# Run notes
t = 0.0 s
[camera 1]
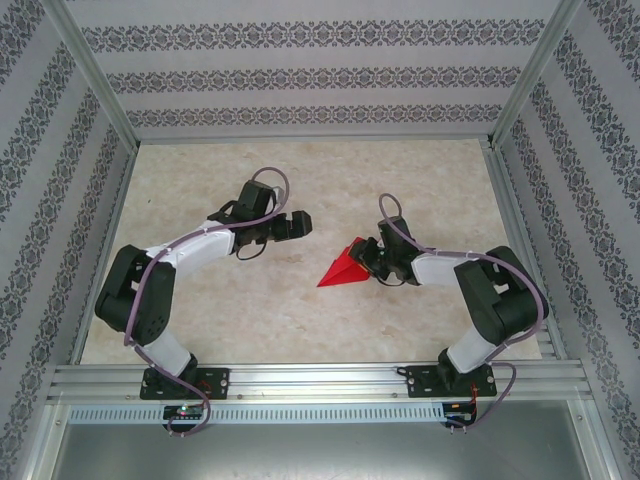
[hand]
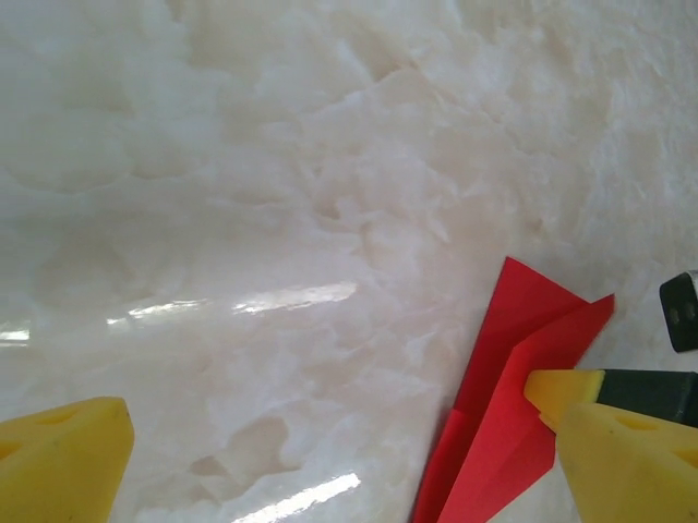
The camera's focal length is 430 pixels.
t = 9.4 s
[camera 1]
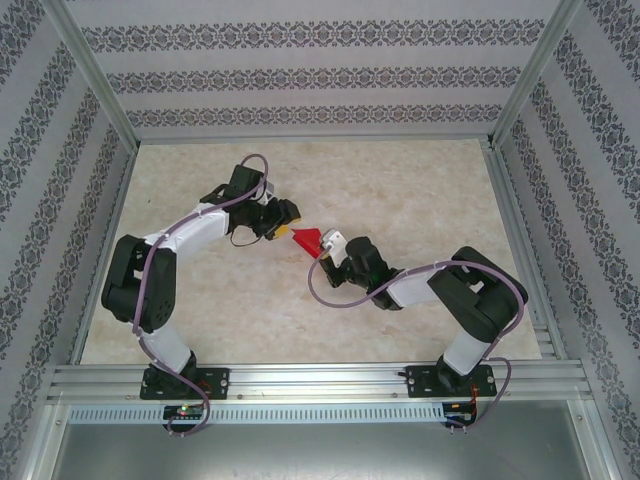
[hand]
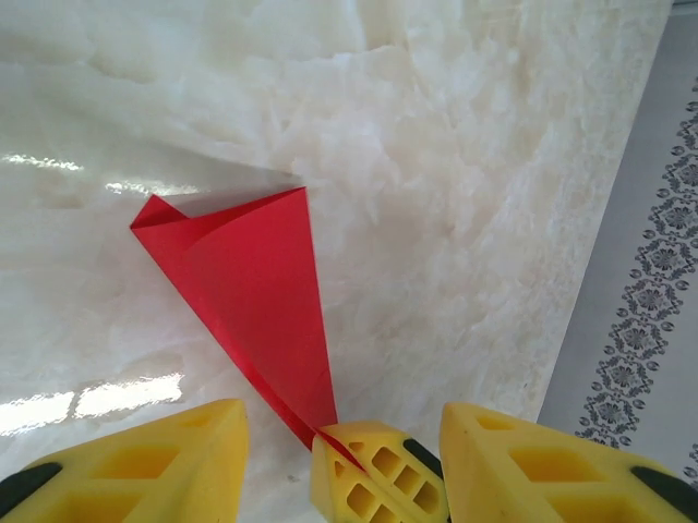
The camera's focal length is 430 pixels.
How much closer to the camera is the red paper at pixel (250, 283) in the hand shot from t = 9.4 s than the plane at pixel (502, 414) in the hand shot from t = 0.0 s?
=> 4.0 centimetres.
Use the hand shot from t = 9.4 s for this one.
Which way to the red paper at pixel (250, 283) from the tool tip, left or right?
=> Left.
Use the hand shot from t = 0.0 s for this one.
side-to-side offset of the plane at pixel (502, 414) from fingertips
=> 8.6 centimetres right.
